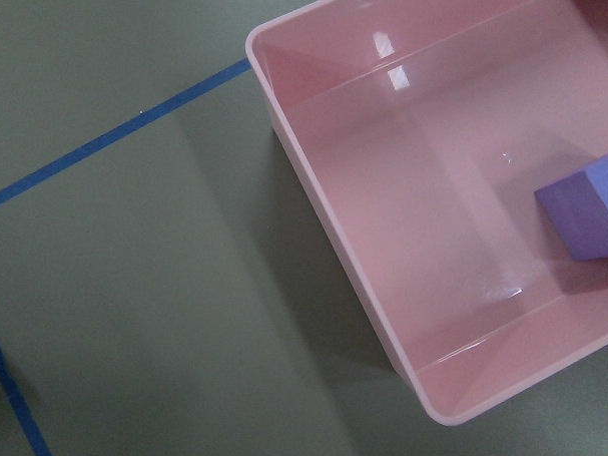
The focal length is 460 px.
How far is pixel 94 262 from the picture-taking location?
34.6 centimetres

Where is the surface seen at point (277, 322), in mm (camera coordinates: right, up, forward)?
(-19, -70, 342)

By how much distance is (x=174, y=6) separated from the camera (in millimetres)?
383

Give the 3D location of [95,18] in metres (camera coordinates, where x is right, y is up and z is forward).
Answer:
(-0.170, 0.171, 0.380)

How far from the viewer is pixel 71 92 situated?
0.369 metres

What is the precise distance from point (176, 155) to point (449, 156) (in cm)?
21.2

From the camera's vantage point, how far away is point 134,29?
37.9 cm

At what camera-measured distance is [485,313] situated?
345mm

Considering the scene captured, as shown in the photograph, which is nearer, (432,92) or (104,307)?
(104,307)

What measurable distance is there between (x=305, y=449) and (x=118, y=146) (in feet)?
0.873

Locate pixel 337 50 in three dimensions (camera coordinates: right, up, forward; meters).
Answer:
(0.023, 0.124, 0.326)

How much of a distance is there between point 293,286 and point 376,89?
168 millimetres

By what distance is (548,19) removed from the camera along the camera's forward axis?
1.264ft

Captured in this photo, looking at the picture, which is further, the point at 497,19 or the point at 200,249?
the point at 497,19

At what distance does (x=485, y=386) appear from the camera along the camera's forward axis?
0.258 m

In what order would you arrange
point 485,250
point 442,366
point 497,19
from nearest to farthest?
point 442,366
point 485,250
point 497,19

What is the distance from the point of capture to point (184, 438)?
327 mm

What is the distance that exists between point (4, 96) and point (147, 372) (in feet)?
0.805

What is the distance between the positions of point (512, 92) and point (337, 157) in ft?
0.496

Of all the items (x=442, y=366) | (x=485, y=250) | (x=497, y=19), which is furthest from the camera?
(x=497, y=19)

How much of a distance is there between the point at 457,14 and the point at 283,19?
15.7 centimetres

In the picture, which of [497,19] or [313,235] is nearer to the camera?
[313,235]

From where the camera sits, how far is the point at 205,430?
0.328 metres
